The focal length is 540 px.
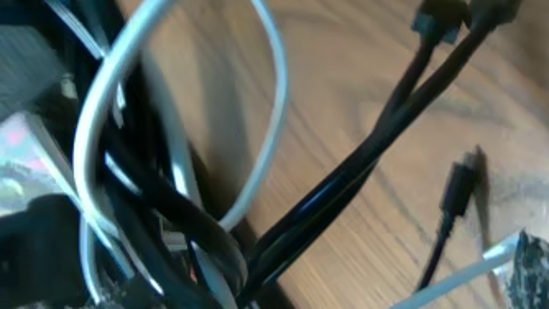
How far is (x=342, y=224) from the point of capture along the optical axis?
315mm

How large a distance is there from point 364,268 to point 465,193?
0.319 feet

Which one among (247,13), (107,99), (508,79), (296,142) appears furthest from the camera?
(247,13)

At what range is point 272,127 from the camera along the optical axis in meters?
0.361

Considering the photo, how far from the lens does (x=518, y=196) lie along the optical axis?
0.655 feet

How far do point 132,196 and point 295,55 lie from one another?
0.799ft

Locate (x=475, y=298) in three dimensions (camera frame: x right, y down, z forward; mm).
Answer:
(87, 62, 227)

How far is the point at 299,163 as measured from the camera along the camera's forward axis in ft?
1.157

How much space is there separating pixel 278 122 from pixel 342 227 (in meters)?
0.082

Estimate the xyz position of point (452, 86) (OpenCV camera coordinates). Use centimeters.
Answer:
(7.8, -2.9, 22.3)

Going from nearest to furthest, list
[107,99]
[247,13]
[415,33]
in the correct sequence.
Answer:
[107,99] → [415,33] → [247,13]

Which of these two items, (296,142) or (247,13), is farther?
(247,13)

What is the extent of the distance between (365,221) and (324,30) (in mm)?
112

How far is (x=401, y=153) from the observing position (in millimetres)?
260

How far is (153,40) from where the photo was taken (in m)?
0.637

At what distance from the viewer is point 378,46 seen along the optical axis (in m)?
0.266

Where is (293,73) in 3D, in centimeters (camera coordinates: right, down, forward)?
(1.3, -5.3, 34.7)

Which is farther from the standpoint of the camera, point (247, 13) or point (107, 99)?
point (247, 13)

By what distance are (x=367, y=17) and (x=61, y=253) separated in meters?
0.280

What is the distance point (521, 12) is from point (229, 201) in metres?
0.324

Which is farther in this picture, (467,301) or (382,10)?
(382,10)

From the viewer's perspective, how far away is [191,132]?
543 mm

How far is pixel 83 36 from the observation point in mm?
112
